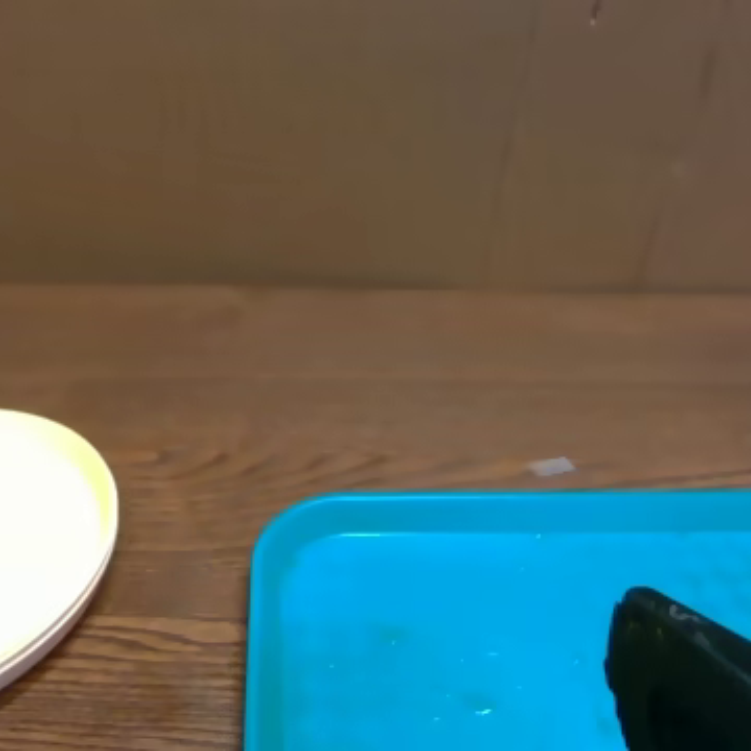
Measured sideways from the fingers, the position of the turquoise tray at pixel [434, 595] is 69 millimeters to the right.
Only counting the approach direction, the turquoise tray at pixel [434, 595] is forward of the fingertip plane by 162 millimeters.
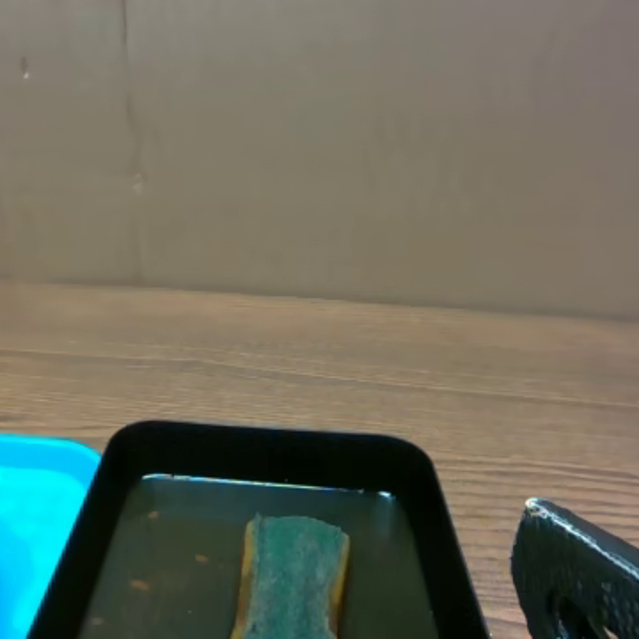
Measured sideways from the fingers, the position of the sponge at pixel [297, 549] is 29 millimeters to the right.
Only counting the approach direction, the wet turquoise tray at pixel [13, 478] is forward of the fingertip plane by 214 millimeters.
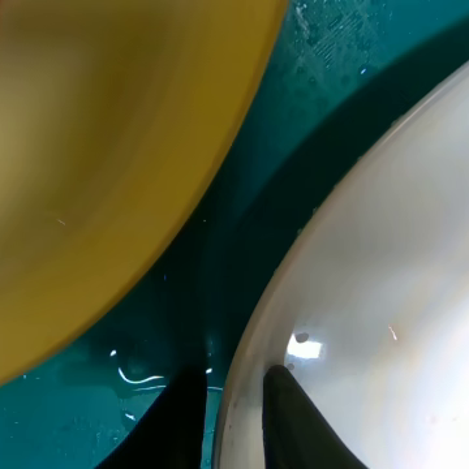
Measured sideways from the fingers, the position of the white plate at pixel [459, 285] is 52 millimeters to the right.
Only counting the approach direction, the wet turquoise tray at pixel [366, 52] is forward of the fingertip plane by 12 millimeters.
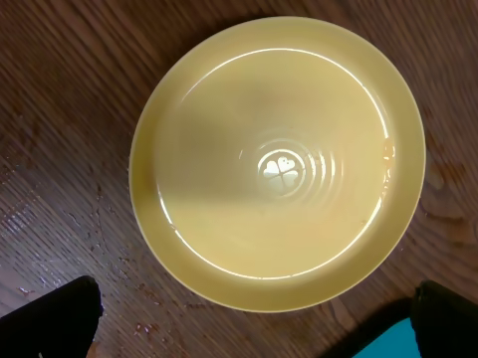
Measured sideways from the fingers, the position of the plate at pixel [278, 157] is 15 millimeters to the right.
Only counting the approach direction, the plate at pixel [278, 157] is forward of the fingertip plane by 135 millimeters.
